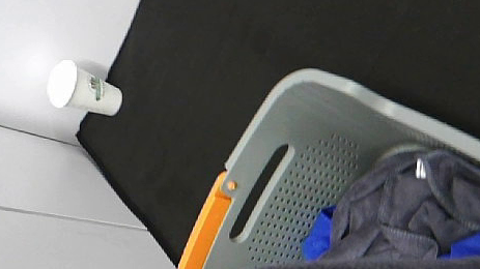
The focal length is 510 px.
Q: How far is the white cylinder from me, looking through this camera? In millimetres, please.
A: about 969 mm
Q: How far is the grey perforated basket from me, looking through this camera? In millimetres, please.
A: about 514 mm
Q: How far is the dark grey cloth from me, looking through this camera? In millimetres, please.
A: about 468 mm
